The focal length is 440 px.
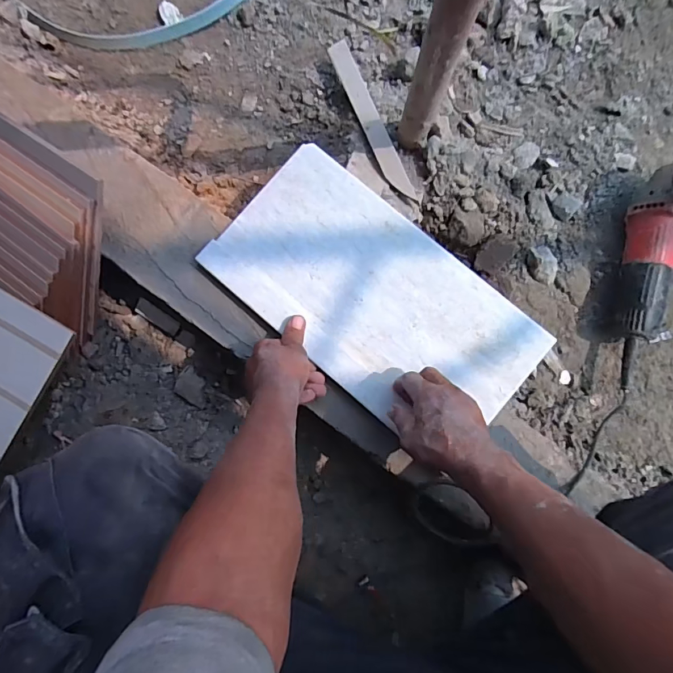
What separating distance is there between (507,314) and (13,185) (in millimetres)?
605

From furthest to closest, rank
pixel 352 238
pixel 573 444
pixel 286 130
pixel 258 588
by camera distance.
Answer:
1. pixel 286 130
2. pixel 573 444
3. pixel 352 238
4. pixel 258 588

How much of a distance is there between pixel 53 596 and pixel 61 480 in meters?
0.072

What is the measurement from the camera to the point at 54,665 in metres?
0.269

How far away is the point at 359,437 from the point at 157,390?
1.022 feet

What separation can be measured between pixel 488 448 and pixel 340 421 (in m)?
0.195

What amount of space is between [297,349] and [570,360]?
0.426 m

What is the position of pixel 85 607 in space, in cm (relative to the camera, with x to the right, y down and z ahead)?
(-15.9, 17.2, 27.8)

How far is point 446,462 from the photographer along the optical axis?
0.396 meters

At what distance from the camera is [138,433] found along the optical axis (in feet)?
1.176

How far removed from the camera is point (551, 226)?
653mm

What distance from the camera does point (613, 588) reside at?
0.875ft

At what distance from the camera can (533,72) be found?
0.720 meters

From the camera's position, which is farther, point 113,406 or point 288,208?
point 113,406

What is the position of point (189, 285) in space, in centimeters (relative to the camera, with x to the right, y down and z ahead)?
(-18.7, -6.5, 55.7)

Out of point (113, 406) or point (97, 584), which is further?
point (113, 406)

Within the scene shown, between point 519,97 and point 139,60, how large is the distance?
61.9 centimetres

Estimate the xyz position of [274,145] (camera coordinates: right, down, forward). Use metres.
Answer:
(-0.097, -0.297, 0.683)

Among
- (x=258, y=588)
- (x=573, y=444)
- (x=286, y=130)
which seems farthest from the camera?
(x=286, y=130)

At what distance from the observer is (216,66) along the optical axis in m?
0.712

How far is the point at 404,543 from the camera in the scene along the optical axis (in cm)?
61.5

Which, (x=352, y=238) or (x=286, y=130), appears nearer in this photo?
(x=352, y=238)

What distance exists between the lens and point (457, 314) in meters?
0.533
